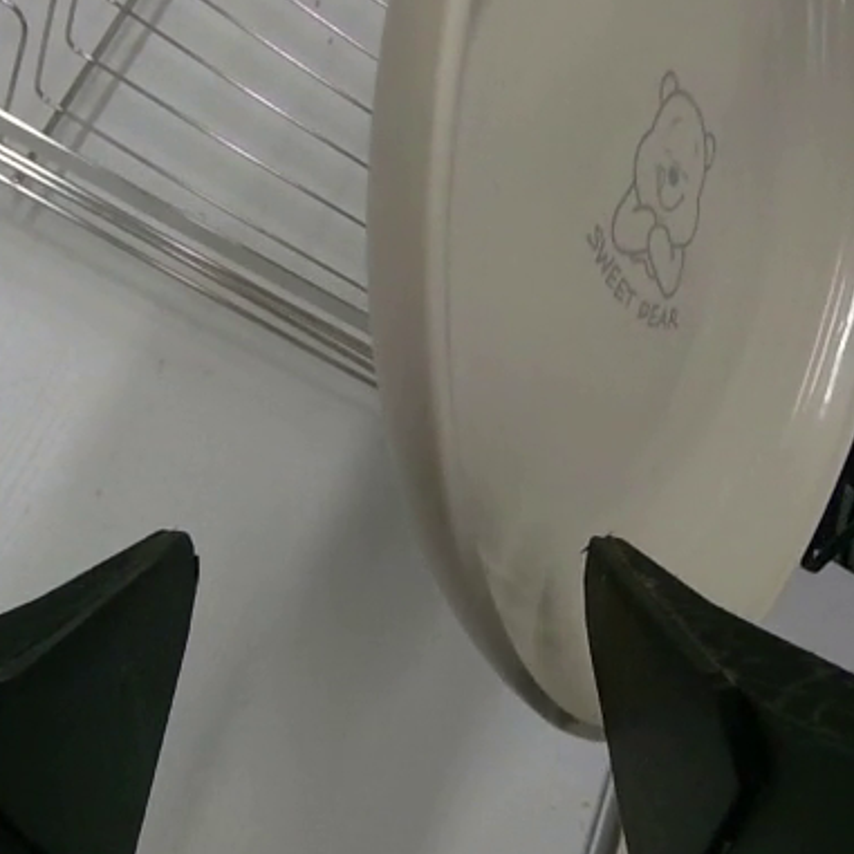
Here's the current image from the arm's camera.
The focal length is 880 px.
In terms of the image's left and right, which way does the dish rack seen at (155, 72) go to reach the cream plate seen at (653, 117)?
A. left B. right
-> B.
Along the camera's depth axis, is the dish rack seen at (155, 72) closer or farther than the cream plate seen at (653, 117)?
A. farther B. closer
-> A.
